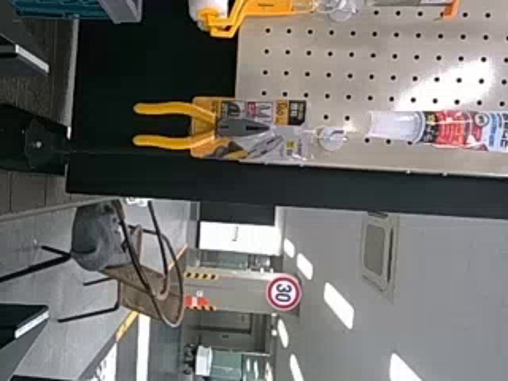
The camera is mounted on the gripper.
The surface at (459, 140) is 52 centimeters above the table.
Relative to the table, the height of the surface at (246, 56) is 28 centimeters.
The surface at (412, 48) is 50 centimeters above the table.
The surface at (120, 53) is 8 centimeters above the table.
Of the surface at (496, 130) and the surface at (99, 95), the surface at (496, 130) is higher.
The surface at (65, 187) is 0 centimeters above the table.
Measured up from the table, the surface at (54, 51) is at 0 centimeters.
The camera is 30 centimeters above the table.
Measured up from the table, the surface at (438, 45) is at 54 centimeters.
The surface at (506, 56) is 62 centimeters above the table.
